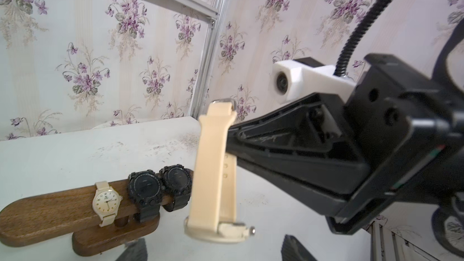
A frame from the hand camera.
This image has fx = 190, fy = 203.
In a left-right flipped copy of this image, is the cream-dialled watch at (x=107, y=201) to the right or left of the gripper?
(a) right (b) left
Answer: (a) right
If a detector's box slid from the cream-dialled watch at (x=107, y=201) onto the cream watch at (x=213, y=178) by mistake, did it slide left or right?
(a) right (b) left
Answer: (a) right
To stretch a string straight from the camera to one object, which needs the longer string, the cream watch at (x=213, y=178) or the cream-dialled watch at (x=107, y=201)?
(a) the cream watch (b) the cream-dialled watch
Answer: (b) the cream-dialled watch
